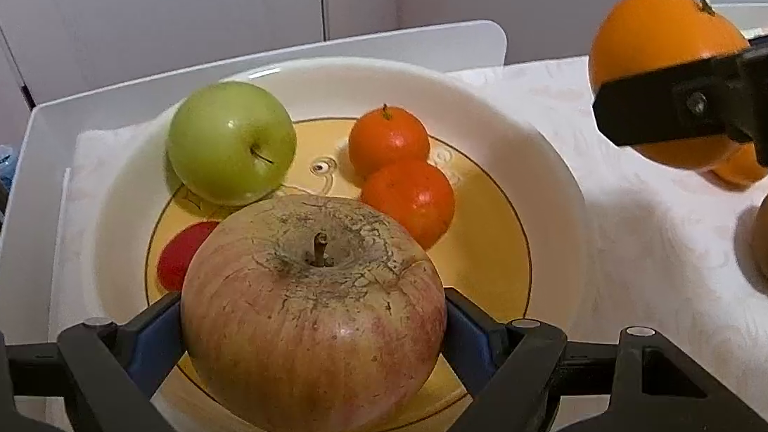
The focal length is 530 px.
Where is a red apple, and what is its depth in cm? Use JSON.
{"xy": [314, 326], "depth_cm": 10.8}
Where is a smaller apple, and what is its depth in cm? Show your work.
Pixel: (231, 143)
Endpoints: (173, 115), (288, 171)
Apparent size = √((288 − 173)² + (171 − 115)²) = 128 px
True size ≈ 5.4 cm
Distance from the camera = focal length × true size ÷ apparent size = 530 × 5.4 ÷ 128 = 22.4 cm
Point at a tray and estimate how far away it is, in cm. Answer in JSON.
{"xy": [39, 143], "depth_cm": 23.9}
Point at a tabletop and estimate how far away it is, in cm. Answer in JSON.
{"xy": [672, 255], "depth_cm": 20.7}
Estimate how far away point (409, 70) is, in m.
0.255
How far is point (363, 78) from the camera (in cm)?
26.2
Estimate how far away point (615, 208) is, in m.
0.229
